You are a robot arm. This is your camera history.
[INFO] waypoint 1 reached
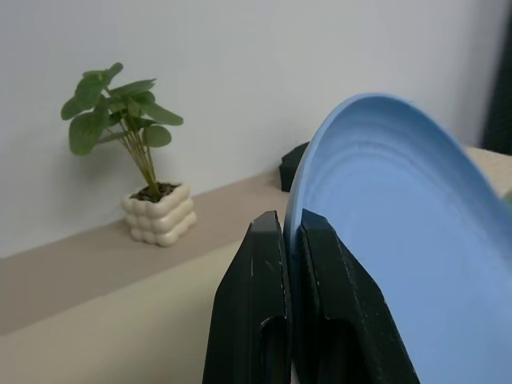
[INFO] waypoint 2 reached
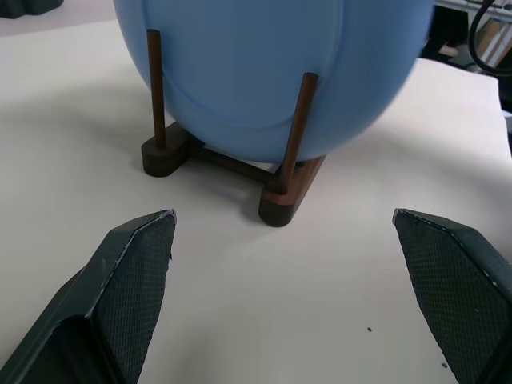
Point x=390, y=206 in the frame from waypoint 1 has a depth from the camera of 17 cm.
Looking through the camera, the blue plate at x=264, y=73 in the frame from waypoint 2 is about 17 cm away.
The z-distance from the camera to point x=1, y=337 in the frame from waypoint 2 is 13 cm.
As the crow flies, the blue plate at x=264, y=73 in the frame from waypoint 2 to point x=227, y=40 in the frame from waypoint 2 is 3 cm.
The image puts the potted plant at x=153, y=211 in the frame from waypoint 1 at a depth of 49 cm.
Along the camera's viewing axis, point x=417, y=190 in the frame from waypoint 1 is 18 cm out.
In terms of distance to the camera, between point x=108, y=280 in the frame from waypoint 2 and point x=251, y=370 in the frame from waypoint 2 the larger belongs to point x=251, y=370 in the frame from waypoint 2.
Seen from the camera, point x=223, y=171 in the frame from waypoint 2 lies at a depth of 25 cm.
